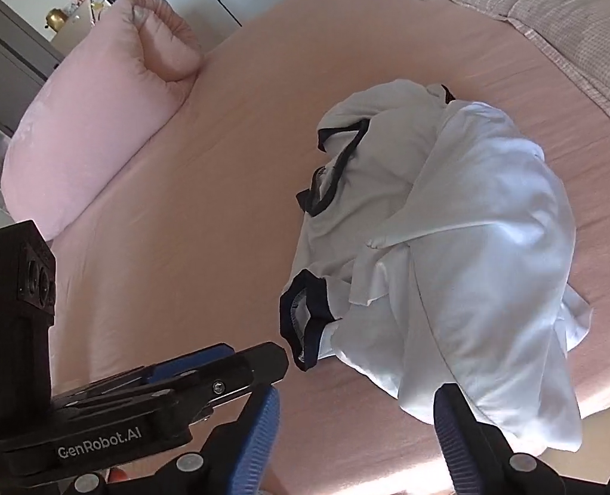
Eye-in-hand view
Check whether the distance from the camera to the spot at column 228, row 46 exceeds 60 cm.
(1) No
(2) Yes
2
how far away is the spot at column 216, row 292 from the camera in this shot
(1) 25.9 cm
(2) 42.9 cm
2
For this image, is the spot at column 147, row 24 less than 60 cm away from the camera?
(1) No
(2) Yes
1
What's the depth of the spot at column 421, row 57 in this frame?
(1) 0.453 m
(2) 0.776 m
1
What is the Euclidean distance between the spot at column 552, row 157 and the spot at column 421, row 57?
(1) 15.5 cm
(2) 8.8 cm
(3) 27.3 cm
3
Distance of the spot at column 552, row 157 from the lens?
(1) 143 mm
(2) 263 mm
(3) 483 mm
2
